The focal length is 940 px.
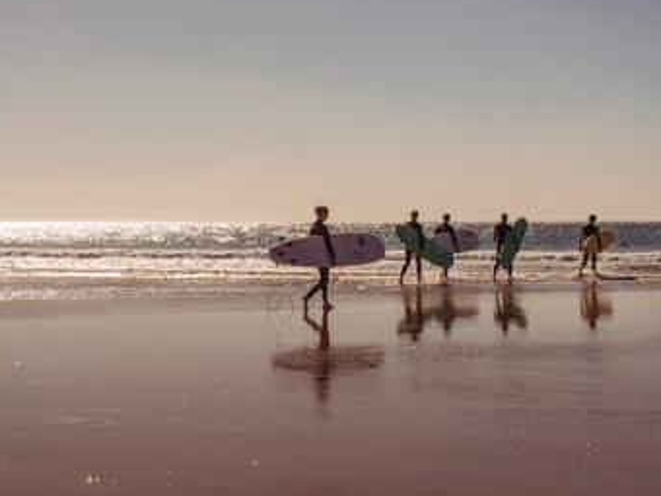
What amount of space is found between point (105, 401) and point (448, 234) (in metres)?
22.5

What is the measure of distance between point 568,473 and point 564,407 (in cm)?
265

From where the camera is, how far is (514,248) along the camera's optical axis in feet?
102

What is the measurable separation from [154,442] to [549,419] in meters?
3.76

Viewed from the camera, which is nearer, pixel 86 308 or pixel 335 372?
pixel 335 372

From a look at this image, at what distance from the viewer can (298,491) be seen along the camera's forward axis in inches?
255

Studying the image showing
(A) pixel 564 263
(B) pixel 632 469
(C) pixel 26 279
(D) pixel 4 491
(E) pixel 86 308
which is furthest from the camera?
(A) pixel 564 263

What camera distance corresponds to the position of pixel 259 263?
146 ft

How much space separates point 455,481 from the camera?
270 inches

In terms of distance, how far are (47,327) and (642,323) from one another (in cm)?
1075

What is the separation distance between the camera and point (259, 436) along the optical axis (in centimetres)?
808

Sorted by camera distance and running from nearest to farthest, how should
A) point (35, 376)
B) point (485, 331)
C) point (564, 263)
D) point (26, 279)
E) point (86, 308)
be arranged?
1. point (35, 376)
2. point (485, 331)
3. point (86, 308)
4. point (26, 279)
5. point (564, 263)

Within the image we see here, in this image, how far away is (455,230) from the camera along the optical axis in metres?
32.4

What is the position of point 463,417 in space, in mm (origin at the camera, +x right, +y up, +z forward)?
(1231, -1595, 9155)

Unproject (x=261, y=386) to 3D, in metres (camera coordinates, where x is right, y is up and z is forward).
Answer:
(-0.79, -1.55, 10.58)

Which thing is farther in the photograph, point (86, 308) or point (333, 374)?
point (86, 308)

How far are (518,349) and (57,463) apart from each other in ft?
28.7

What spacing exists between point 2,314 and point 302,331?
6561mm

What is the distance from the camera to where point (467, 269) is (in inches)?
1545

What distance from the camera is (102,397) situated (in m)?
9.65

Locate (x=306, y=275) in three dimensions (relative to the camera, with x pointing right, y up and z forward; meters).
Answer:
(-0.93, -1.00, 34.53)

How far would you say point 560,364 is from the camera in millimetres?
12756

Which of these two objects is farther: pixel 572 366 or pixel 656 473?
pixel 572 366
